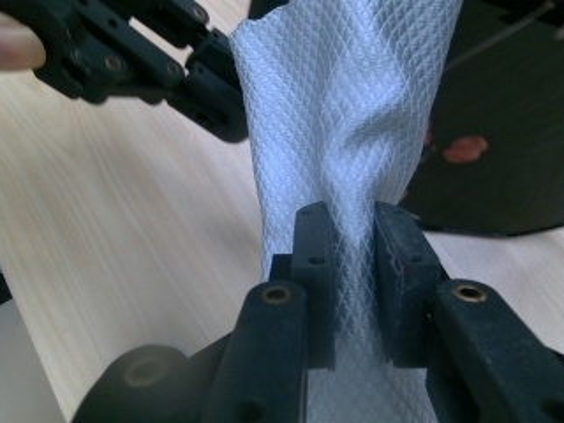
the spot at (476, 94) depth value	5.6 inches
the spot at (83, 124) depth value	11.5 inches
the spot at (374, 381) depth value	3.2 inches
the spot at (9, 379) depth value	9.4 inches
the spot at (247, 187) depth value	10.3 inches
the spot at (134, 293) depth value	9.5 inches
